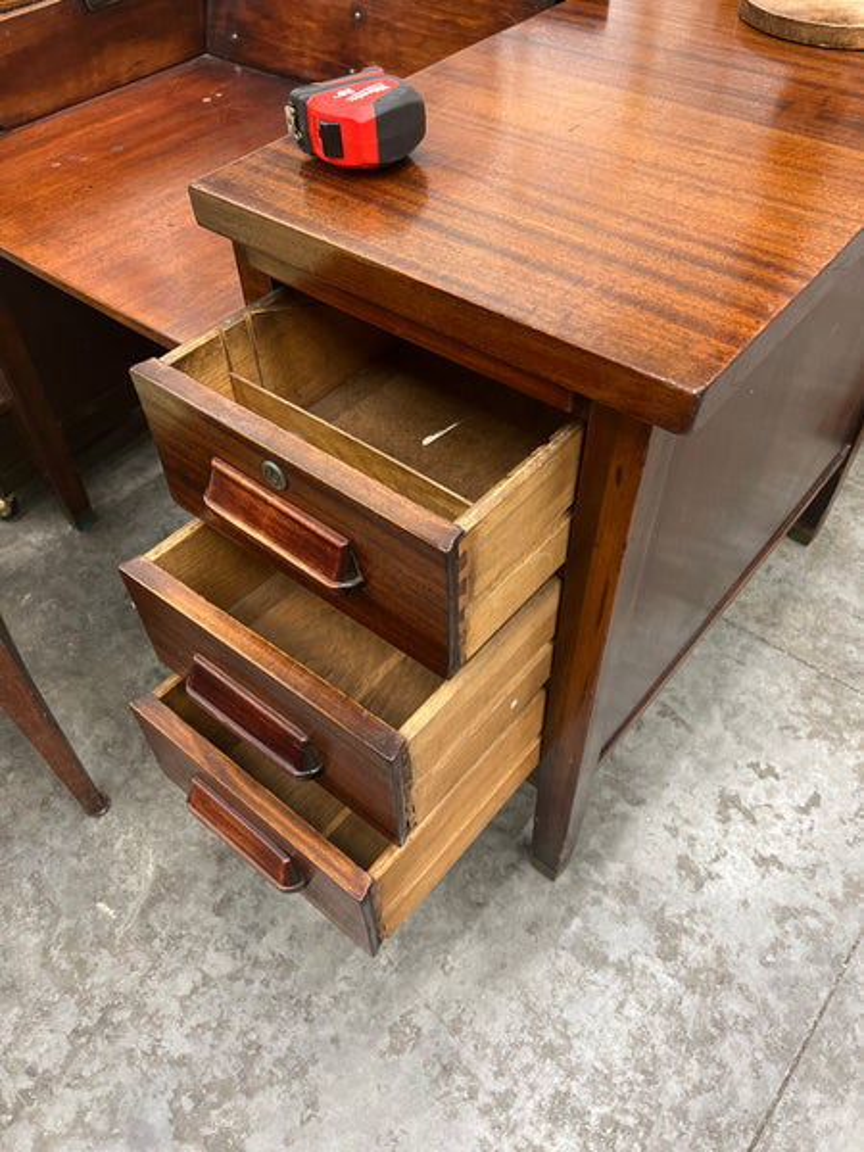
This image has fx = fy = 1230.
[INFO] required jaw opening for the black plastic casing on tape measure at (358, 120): 0.070m.
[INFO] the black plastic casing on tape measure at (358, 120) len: 0.101m.
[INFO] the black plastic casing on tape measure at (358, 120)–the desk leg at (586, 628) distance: 0.424m.
